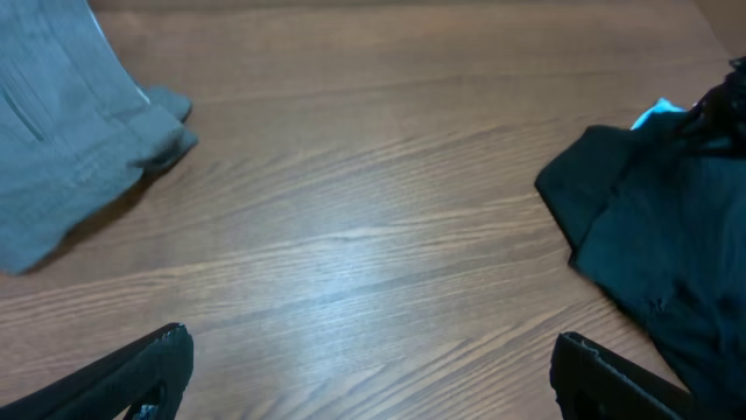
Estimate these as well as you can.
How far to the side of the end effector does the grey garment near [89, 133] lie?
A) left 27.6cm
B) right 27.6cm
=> A
